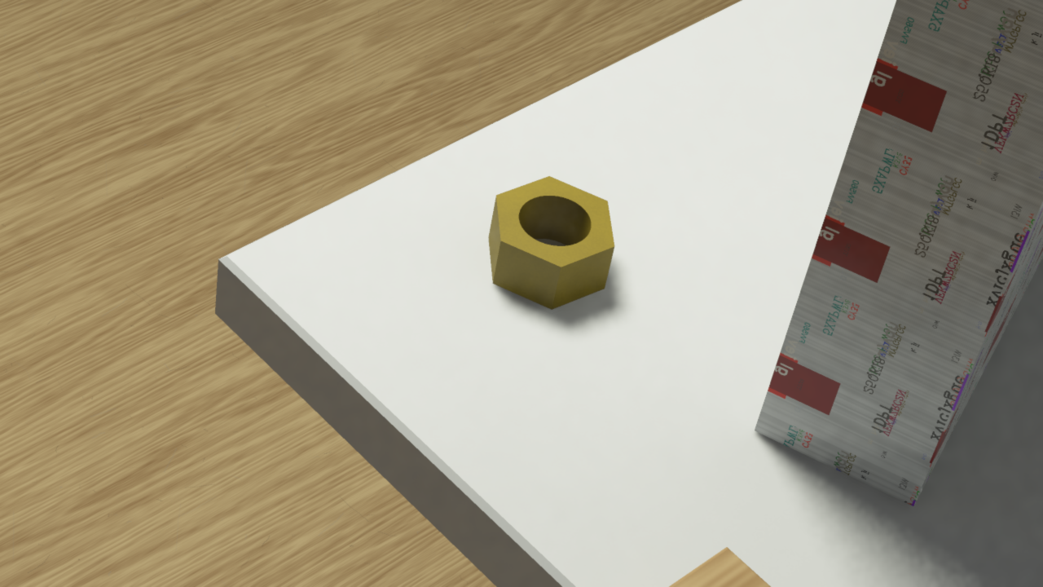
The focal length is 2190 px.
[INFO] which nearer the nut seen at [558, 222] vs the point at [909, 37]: The point at [909, 37].
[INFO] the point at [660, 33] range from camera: 195.8 centimetres.
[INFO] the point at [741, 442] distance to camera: 70.2 centimetres.
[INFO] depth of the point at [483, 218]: 75.8 centimetres.
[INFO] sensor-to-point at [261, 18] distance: 189.3 centimetres.
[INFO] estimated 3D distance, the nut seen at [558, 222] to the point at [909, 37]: 19.1 centimetres.
